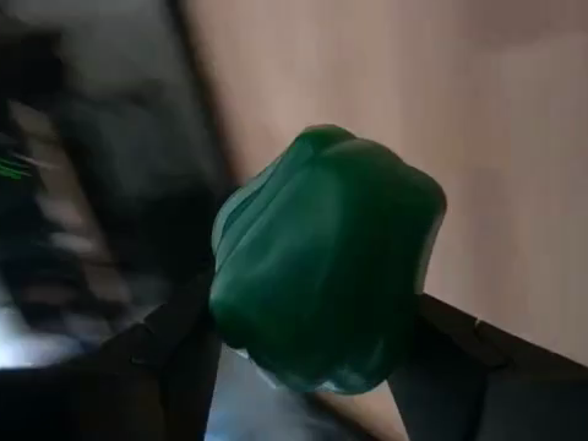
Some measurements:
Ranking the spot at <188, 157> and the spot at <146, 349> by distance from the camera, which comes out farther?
The spot at <188, 157> is further away.
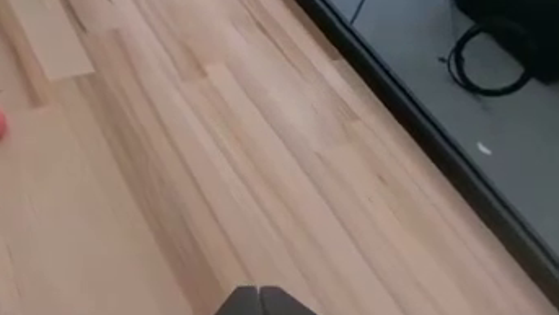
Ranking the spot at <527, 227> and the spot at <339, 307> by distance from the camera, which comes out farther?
The spot at <527, 227> is further away.
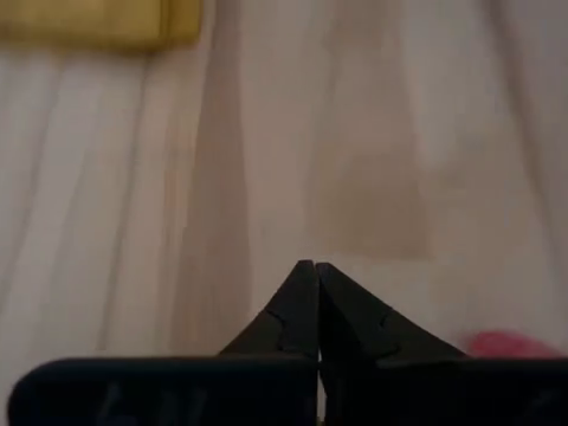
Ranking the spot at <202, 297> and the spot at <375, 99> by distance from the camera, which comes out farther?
The spot at <375, 99> is further away.
